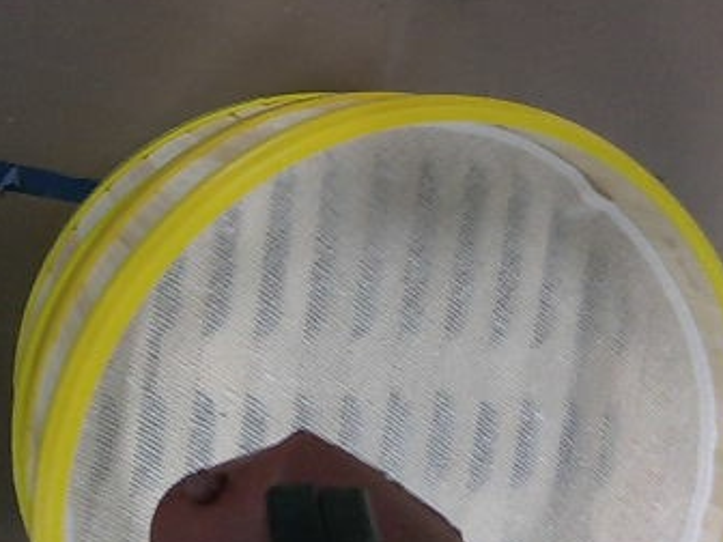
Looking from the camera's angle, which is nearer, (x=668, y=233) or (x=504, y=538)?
(x=668, y=233)

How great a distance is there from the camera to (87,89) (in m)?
0.357

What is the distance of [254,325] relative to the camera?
1.005 feet

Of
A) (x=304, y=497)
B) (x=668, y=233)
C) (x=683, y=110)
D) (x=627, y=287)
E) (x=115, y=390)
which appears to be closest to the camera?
(x=304, y=497)

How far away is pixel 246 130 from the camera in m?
0.301

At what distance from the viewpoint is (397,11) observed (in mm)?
389

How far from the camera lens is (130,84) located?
0.362 metres

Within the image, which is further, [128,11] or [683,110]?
[683,110]

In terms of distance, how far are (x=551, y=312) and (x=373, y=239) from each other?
6.8cm

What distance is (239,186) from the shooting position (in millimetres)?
257

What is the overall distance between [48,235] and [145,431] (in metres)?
0.105

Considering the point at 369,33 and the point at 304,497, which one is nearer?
the point at 304,497

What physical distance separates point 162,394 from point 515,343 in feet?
0.382

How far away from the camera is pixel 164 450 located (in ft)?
0.991

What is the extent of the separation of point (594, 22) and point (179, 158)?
0.660 ft

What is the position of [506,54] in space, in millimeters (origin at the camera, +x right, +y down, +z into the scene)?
(58, -88, 409)

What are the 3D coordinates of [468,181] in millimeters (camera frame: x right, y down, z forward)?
(32, -28, 313)

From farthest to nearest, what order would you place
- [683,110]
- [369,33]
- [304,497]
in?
[683,110], [369,33], [304,497]

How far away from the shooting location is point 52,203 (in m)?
0.363

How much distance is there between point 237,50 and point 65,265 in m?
0.109

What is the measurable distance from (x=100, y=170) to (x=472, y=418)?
161 millimetres

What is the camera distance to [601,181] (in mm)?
312

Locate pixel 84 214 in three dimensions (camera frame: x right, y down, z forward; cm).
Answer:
(-10.1, -2.1, 35.5)
